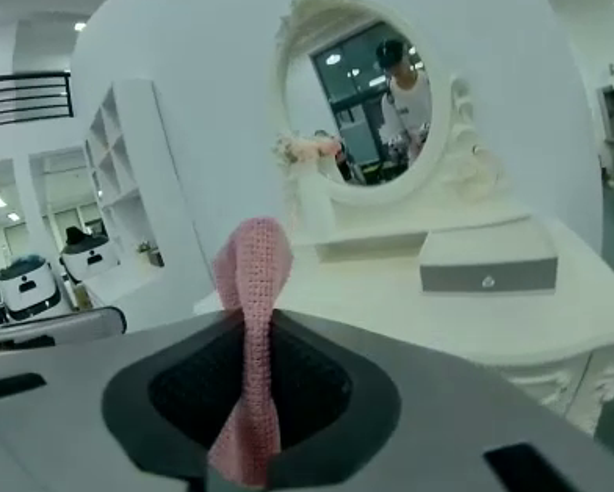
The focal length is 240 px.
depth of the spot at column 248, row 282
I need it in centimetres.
10.4 centimetres.

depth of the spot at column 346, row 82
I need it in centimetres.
61.2 centimetres.

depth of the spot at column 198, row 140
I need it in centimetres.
97.5 centimetres.

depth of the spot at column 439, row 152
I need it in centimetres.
56.6 centimetres.

